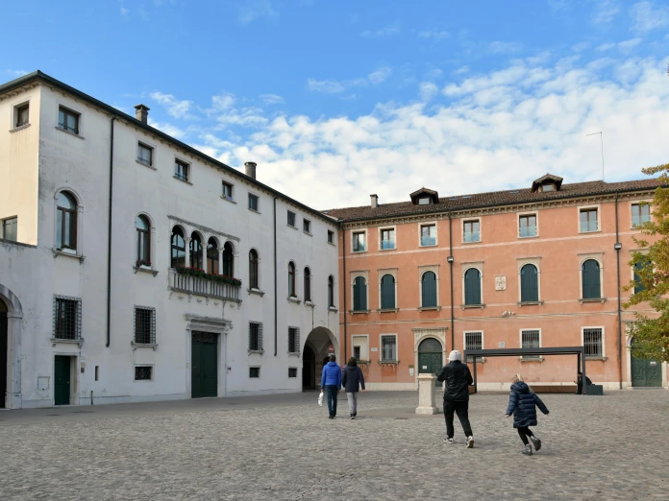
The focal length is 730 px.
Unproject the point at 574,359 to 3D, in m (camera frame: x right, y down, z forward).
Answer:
(12.50, 5.69, 38.11)

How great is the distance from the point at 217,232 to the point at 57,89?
33.3ft

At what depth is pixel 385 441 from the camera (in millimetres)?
12667

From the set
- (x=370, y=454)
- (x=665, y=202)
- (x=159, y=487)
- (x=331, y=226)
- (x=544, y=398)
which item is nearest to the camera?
(x=159, y=487)

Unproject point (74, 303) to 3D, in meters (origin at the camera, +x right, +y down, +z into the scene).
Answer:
(-8.58, 1.76, 23.94)

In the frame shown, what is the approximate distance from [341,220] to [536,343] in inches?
528

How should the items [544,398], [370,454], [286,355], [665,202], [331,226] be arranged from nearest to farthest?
1. [370,454]
2. [665,202]
3. [544,398]
4. [286,355]
5. [331,226]

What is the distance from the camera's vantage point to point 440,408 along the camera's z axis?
2155 centimetres

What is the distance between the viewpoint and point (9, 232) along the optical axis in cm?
2346

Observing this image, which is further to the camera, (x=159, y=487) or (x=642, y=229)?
(x=642, y=229)

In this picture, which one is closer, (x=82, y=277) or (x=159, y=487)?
(x=159, y=487)

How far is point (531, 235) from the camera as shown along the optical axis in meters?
40.0

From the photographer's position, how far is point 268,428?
50.2 feet

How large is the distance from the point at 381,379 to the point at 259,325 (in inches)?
416

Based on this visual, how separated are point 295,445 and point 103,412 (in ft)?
33.6

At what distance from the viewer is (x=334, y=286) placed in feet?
143

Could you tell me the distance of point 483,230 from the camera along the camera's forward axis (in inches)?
1616

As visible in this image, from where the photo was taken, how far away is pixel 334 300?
4347cm

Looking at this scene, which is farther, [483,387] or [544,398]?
[483,387]

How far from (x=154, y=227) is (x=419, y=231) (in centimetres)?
1877

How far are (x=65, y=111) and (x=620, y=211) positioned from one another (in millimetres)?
27487

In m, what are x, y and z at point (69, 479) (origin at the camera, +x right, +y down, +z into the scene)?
(-3.10, 2.68, 8.49)

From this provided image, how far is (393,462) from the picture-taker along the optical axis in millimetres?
10057
